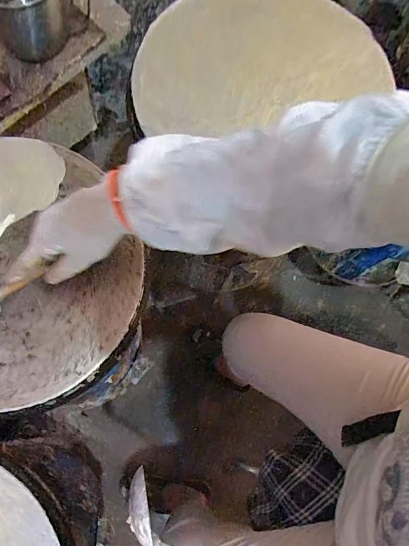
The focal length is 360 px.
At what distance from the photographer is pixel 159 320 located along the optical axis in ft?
3.742

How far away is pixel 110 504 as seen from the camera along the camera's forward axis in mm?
890

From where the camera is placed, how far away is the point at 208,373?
110.2 cm

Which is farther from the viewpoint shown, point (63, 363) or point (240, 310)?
point (240, 310)

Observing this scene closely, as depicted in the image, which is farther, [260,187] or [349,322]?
[349,322]

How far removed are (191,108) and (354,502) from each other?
0.571 meters

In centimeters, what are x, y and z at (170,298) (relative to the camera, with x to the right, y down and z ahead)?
(-11.9, 9.6, 116.5)

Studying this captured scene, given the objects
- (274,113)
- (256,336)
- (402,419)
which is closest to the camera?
(402,419)

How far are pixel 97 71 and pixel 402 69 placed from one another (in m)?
0.845

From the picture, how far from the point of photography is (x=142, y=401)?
104.2 cm

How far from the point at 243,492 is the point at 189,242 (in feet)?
2.604

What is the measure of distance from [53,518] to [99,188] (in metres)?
0.382

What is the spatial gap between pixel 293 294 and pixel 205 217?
89.7 centimetres

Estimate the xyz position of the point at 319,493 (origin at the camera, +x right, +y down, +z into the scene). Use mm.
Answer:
(184, 356, 544)

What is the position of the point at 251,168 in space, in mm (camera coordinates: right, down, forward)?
(37, -85, 360)

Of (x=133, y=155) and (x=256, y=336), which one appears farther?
(x=256, y=336)

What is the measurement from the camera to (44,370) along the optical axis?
41.5 centimetres

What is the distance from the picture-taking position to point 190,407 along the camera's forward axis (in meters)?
1.057

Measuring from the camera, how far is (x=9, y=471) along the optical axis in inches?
14.32

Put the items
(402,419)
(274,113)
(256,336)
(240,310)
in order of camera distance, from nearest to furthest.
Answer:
1. (402,419)
2. (274,113)
3. (256,336)
4. (240,310)

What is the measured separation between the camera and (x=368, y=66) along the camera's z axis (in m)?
0.662

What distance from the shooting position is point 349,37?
67.6 centimetres

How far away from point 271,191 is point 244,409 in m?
0.853
